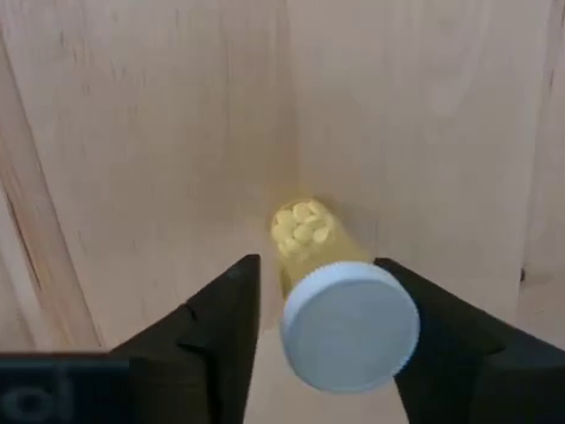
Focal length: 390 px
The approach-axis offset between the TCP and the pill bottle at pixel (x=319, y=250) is 1.5 cm.
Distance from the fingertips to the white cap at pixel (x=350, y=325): 3.4 cm.
